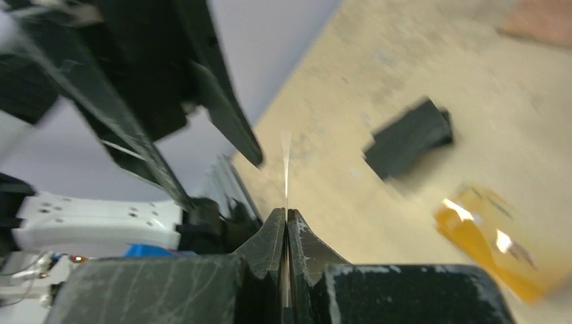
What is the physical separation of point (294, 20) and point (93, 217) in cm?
56.2

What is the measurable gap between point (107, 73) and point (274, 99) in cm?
55.0

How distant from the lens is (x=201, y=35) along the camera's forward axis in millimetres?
179

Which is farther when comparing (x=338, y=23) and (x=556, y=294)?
(x=338, y=23)

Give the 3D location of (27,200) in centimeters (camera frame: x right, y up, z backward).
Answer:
(-35.6, -4.6, -39.1)

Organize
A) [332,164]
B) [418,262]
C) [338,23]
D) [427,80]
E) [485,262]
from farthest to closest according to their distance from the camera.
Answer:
[338,23] → [332,164] → [427,80] → [418,262] → [485,262]

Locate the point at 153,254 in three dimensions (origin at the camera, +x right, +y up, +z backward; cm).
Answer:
(-30.1, -19.3, -63.4)

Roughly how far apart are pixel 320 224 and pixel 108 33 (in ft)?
1.211

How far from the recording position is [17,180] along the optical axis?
0.398 meters

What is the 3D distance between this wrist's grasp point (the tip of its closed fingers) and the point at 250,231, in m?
0.418

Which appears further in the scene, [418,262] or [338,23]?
[338,23]

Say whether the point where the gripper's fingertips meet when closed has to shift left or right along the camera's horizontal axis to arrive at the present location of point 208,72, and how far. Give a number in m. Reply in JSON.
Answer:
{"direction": "left", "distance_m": 0.049}

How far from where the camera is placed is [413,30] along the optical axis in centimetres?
47.0

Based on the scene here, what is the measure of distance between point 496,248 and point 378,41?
1.285 feet

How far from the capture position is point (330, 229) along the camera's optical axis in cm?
44.0

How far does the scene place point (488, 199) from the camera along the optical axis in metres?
0.279

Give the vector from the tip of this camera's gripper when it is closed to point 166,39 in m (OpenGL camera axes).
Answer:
(-0.076, 0.105, -0.033)

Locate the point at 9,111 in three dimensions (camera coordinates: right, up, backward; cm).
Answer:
(-23.6, 4.5, -24.2)

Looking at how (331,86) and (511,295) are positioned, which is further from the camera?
(331,86)

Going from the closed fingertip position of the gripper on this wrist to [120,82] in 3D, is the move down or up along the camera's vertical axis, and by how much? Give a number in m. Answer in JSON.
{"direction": "up", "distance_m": 0.078}

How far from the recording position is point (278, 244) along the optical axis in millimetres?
94

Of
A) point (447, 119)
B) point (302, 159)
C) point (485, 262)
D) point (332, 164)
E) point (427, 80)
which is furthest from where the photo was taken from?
point (302, 159)

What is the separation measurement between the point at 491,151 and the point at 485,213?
0.276 ft

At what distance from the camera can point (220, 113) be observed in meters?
0.192

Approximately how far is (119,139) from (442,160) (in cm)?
34.1

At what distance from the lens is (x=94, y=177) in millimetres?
658

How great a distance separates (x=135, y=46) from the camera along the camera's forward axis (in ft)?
0.574
